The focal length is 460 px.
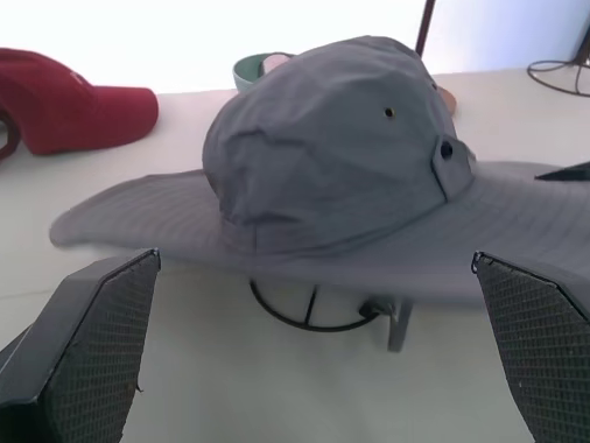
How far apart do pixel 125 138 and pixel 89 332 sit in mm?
551

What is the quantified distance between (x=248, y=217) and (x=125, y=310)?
0.539 ft

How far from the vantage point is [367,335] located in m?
0.318

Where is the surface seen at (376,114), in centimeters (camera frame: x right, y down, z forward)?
(4.1, -5.4, 23.7)

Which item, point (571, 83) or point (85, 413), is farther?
point (571, 83)

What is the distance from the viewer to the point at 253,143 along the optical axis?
24.2 centimetres

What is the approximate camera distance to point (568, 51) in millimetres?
863

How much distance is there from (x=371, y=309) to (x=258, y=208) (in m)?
0.142

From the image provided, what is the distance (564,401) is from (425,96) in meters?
0.197

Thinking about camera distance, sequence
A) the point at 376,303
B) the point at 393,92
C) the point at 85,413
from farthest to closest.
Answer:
1. the point at 376,303
2. the point at 393,92
3. the point at 85,413

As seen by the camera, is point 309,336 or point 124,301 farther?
point 309,336

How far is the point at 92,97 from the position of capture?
0.568 meters

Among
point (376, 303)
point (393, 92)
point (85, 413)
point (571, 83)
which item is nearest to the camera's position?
point (85, 413)

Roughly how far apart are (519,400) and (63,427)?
0.262ft

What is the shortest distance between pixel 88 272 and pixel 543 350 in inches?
3.21

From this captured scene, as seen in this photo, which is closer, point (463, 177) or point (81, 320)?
point (81, 320)

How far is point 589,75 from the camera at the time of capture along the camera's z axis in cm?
83.0

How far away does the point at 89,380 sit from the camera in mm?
66

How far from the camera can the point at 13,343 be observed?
0.063 meters

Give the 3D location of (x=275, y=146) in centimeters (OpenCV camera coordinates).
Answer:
(-1.0, -3.8, 23.5)

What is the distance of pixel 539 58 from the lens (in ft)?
2.825

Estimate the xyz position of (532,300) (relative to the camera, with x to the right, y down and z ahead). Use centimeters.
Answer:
(4.3, 1.4, 8.4)

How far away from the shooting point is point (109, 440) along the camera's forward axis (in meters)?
0.072
